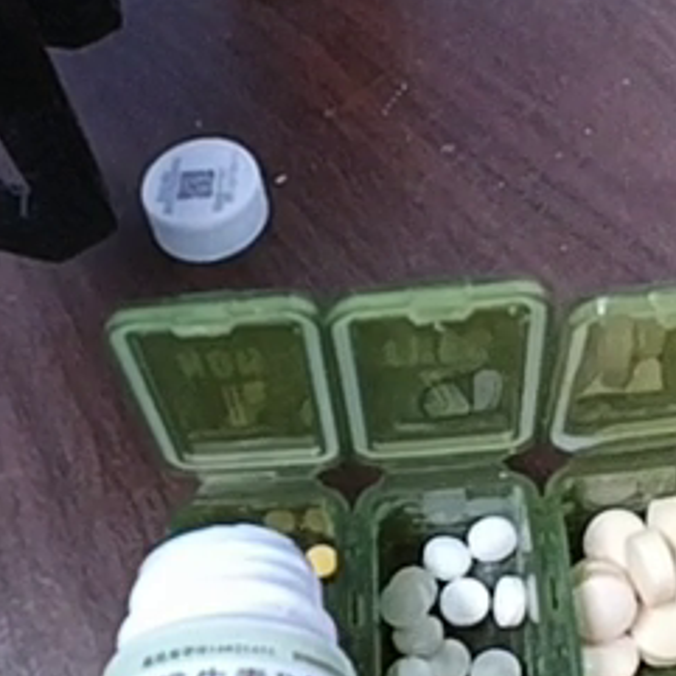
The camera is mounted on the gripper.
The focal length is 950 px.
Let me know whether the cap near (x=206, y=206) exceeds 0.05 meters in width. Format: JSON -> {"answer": false}
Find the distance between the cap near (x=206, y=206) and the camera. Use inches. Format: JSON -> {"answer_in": 7.7}
